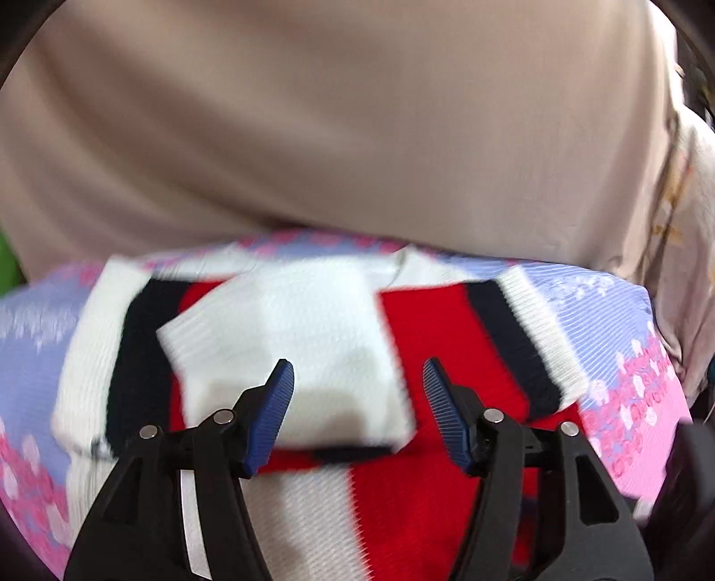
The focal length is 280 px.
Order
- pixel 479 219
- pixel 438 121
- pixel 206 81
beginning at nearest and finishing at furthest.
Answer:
pixel 206 81, pixel 438 121, pixel 479 219

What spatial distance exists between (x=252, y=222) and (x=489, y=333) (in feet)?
0.89

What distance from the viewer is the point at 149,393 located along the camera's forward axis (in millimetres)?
146

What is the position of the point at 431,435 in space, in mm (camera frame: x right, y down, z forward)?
(51, 99, 166)

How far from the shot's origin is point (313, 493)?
0.14 meters

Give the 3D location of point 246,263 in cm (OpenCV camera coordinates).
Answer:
(-10.9, -2.7, 25.5)

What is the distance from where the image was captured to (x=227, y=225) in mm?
285

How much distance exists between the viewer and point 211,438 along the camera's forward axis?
61mm

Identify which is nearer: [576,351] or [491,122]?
[491,122]

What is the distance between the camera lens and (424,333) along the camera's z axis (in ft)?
0.73

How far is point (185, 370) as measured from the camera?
165mm

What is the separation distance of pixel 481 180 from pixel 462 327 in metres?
0.14

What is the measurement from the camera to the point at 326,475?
146mm

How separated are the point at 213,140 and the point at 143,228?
0.17 metres

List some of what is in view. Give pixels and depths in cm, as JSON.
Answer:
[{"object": "beige curtain", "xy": [358, 125], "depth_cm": 17.2}]

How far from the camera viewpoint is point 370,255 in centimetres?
28.7

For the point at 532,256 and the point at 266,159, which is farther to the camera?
the point at 532,256

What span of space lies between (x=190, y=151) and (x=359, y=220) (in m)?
0.17
